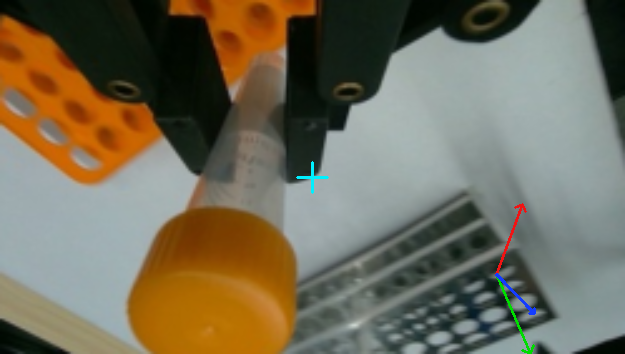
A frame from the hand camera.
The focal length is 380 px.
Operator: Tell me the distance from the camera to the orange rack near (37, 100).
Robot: 20.3 cm
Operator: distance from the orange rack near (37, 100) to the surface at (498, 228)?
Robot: 30.9 cm
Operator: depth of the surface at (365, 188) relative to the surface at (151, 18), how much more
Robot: 24.6 cm
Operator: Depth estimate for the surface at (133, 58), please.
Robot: 5.9 cm
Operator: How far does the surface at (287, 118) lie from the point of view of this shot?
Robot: 7.3 cm
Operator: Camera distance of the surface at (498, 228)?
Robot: 28.2 cm
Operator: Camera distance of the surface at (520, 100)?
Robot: 28.4 cm
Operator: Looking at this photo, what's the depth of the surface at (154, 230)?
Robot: 32.3 cm
